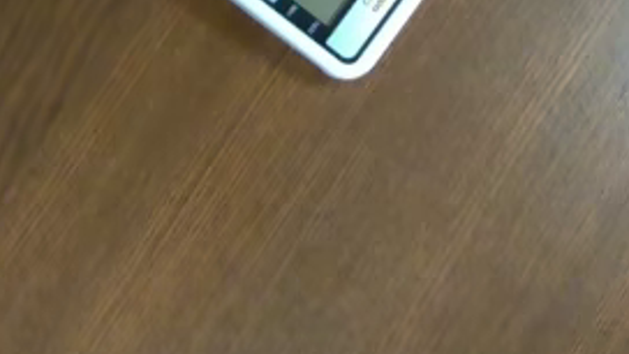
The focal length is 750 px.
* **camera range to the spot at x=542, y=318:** 12.5 inches
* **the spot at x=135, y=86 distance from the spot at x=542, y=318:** 7.5 inches
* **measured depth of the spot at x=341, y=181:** 12.1 inches
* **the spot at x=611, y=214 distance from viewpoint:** 12.5 inches
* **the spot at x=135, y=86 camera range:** 11.8 inches
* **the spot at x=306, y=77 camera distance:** 12.0 inches
